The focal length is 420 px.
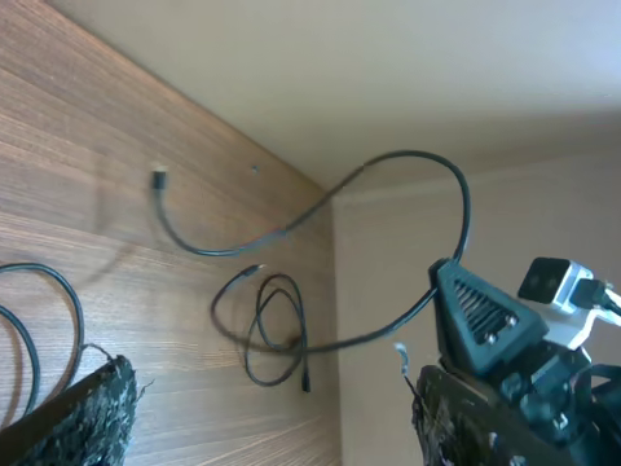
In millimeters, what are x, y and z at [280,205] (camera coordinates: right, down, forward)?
(-60, -54, 812)

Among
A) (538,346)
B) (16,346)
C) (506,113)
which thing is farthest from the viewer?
(506,113)

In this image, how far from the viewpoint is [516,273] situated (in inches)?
33.01

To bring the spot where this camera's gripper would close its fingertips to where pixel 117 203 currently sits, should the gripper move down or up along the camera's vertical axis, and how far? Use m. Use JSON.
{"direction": "up", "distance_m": 0.067}

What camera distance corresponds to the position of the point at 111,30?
0.469 m

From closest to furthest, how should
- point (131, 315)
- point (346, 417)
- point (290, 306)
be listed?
point (131, 315)
point (290, 306)
point (346, 417)

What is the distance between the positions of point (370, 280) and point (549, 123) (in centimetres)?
46.0

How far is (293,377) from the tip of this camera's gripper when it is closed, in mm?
720

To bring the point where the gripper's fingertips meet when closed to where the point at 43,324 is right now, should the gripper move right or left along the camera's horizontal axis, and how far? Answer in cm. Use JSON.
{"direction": "left", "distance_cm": 24.3}

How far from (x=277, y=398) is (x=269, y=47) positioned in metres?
0.554

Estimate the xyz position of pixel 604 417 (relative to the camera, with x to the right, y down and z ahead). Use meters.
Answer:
(0.218, 0.137, 0.323)

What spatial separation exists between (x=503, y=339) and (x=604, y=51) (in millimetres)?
459

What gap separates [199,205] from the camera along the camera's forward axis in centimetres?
60.1

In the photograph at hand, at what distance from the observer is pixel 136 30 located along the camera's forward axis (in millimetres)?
472

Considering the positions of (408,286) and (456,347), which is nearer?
(456,347)

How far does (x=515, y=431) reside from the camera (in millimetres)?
66

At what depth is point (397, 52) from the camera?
0.538 m

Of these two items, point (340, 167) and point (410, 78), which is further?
point (340, 167)

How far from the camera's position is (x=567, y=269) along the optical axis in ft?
1.143

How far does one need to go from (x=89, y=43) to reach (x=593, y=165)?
2.828ft

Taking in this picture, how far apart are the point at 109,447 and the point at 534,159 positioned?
94.5 cm

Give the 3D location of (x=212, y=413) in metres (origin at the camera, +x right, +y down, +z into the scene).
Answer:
(-0.135, 0.249, 0.567)

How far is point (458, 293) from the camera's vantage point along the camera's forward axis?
326mm

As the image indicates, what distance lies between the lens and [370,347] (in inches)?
37.04

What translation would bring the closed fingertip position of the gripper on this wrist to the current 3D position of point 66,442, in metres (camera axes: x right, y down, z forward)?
(-0.030, -0.002, -0.033)

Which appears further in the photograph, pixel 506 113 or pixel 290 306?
pixel 290 306

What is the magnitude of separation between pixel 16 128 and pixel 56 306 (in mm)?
172
